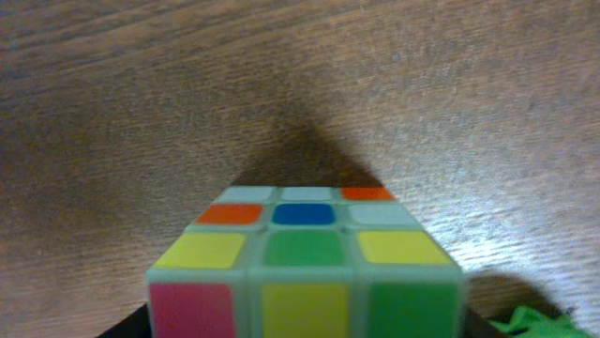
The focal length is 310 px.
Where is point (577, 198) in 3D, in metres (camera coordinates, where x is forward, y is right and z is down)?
(0.104, 0.096, 0.011)

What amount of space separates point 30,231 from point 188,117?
7.7 cm

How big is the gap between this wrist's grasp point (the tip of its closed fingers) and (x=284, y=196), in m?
0.03

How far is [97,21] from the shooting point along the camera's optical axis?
98 mm

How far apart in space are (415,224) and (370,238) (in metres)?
0.01

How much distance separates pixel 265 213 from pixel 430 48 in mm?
73

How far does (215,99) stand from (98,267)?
8.0cm

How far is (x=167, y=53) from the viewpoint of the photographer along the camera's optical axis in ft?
0.33

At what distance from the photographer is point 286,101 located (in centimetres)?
10.1

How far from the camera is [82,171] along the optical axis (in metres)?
0.11

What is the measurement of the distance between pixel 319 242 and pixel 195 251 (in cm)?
2.6

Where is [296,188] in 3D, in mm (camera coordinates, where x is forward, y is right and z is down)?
(105, 0, 7)

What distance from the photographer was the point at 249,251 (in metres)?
0.06

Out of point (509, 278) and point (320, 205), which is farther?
point (509, 278)

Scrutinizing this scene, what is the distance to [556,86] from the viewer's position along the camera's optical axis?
0.10m

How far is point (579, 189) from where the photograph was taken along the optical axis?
10.3 centimetres

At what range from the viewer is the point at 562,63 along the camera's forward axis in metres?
0.10

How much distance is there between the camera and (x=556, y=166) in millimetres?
102

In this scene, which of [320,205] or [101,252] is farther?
[101,252]

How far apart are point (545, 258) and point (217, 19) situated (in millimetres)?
140

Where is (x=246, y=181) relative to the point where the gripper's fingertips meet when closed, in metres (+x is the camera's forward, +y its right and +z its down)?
(0.012, -0.018, -0.030)

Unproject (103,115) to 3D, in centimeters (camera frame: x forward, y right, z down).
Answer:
(10.4, -6.7, -1.8)

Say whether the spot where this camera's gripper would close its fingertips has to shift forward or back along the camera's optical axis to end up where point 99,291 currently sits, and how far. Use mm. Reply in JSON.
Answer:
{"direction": "forward", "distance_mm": 23}

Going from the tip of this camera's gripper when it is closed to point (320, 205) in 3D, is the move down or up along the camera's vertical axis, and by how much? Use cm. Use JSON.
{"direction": "up", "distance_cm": 2.4}
